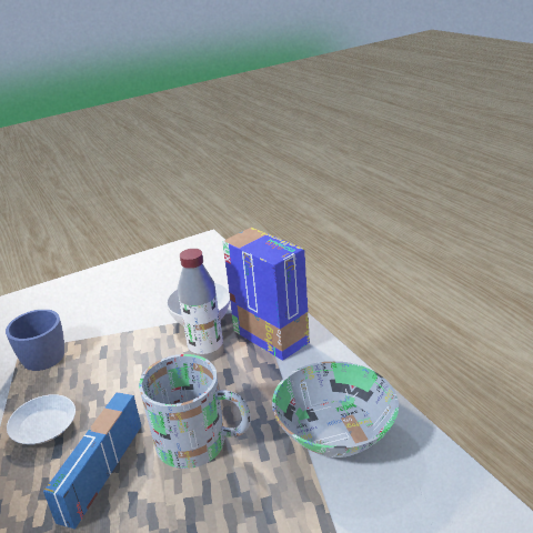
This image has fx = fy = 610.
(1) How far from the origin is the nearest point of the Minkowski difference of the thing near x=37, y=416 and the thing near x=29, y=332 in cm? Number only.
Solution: 7.2
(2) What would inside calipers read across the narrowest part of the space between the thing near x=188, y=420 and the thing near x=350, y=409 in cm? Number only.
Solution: 2.7
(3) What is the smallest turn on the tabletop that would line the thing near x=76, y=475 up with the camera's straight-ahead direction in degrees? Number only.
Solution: 20
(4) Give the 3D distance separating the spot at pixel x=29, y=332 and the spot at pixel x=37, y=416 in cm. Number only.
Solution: 16.2
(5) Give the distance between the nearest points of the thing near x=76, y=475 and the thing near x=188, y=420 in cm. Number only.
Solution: 2.6
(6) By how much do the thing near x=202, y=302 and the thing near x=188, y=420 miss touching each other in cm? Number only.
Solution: 10.0
